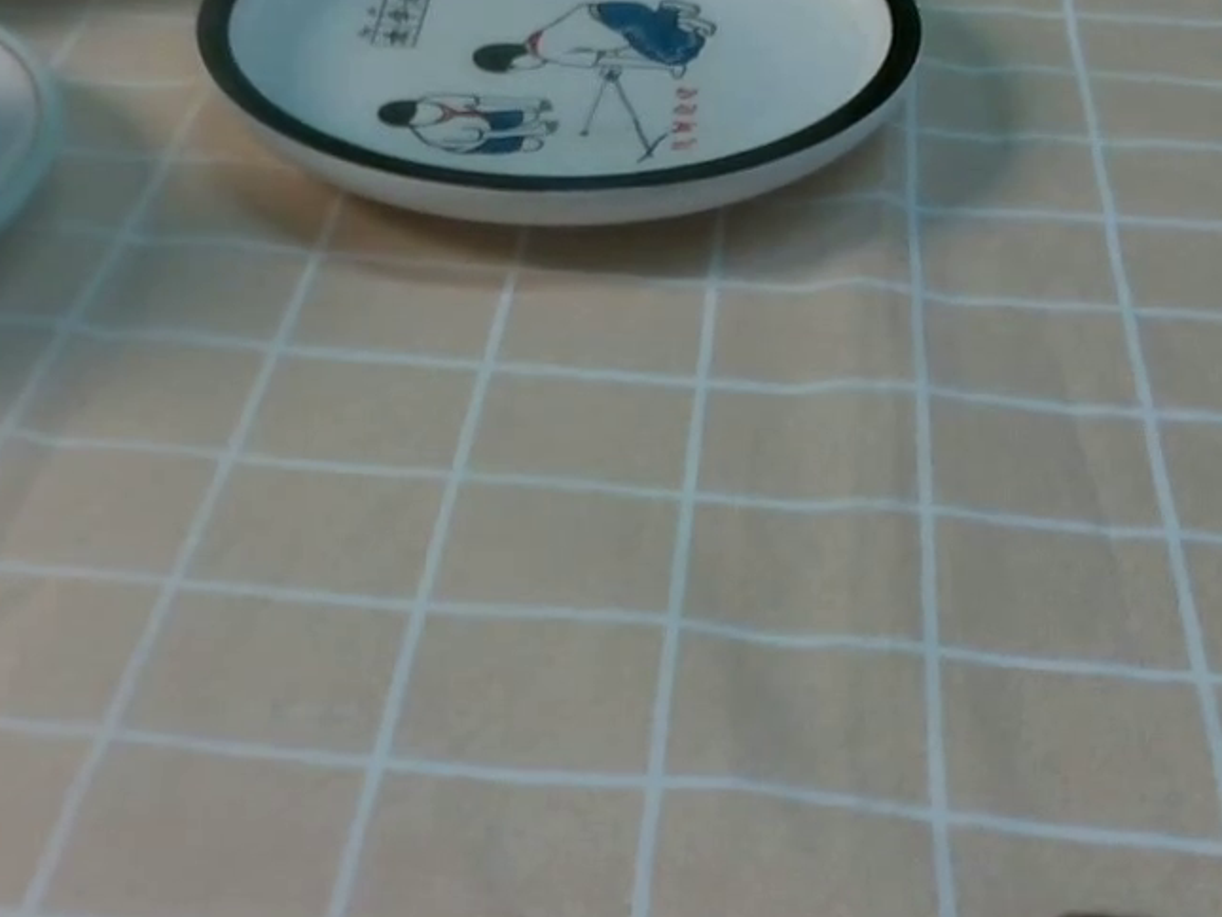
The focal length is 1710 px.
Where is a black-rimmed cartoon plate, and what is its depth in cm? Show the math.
Location: (537, 52)
Edges: (201, 52), (917, 52)
Span in pixels = 917 - 201 = 716 px
Real span ≈ 18.7 cm
Depth = focal length · real span / span in pixels = 1710 · 18.7 / 716 = 44.7 cm
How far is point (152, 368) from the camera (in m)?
0.383
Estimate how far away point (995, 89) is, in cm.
48.3
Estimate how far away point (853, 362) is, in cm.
38.8
